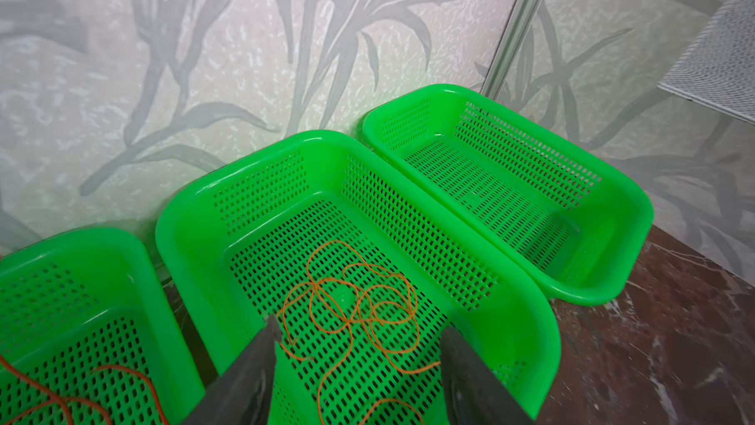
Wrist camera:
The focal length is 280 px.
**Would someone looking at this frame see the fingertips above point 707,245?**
no

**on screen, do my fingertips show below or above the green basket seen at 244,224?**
below

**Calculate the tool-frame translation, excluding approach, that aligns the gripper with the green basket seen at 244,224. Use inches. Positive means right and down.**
[-6.1, 5.3]

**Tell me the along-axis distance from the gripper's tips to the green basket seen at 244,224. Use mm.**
264

